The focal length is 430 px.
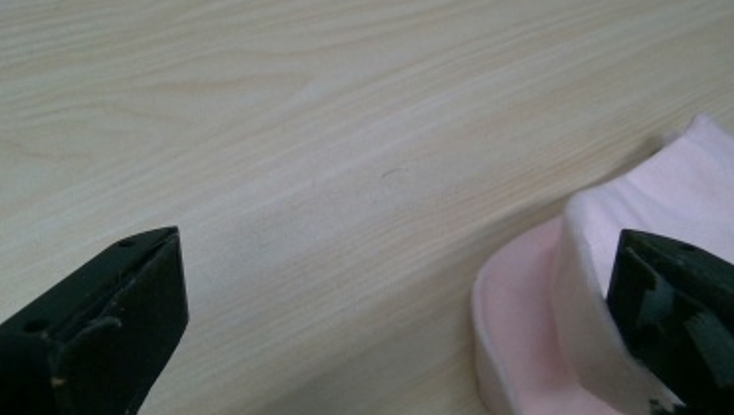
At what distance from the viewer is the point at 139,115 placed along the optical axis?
171 millimetres

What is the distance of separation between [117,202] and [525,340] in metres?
0.15

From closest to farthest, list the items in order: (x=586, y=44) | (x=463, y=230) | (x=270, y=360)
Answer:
(x=270, y=360), (x=463, y=230), (x=586, y=44)

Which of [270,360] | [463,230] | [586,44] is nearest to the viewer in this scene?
[270,360]

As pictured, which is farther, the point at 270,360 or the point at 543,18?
the point at 543,18

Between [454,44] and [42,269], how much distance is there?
0.20 meters

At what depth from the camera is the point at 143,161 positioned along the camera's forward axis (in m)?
0.16

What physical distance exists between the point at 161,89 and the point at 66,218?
0.06m

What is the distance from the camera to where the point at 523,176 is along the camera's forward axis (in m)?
0.19

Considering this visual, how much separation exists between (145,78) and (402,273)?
0.14 meters

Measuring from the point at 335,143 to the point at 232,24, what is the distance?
0.08 m

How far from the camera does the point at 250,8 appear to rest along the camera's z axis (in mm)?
208

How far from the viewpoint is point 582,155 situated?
0.653 ft

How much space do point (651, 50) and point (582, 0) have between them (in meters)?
0.05

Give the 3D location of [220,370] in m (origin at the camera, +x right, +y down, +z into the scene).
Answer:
(-0.047, 0.052, 0.134)

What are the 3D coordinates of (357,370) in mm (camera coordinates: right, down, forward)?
(-3, 54, 140)

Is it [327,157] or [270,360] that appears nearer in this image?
[270,360]

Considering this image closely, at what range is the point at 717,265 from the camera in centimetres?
7.3

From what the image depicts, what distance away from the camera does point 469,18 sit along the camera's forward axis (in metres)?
0.23

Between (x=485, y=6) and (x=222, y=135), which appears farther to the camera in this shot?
(x=485, y=6)

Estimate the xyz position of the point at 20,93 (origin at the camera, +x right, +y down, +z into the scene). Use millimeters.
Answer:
(-138, -45, 167)

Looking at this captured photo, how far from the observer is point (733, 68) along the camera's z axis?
24.8 centimetres

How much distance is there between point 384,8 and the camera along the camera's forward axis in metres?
0.22
